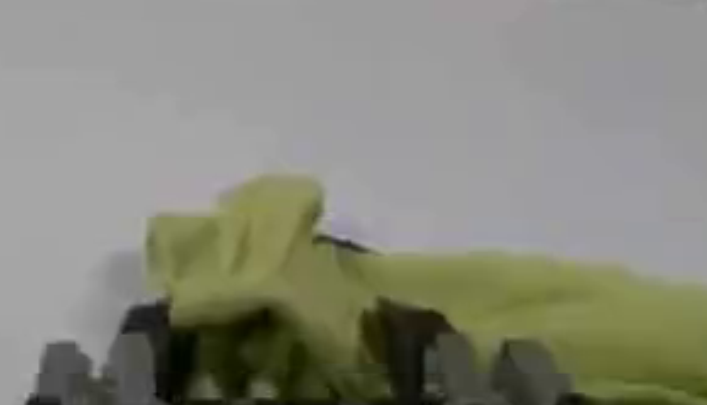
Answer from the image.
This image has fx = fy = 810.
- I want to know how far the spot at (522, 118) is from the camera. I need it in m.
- Approx. 0.413 m.
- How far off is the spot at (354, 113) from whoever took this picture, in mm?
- Approx. 381 mm.
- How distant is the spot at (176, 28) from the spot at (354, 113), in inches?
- Approx. 4.7 in.
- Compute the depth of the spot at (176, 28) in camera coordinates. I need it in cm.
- Approx. 42.7 cm.
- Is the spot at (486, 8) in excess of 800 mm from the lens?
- No.
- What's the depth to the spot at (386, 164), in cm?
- Approx. 34.8 cm.
